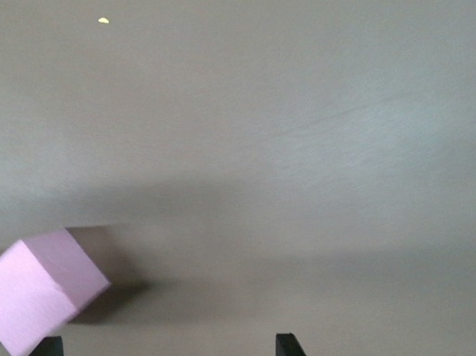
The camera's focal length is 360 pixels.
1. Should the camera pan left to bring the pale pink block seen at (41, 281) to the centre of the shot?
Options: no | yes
yes
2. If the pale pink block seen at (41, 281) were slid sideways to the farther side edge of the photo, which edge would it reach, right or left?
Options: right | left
right
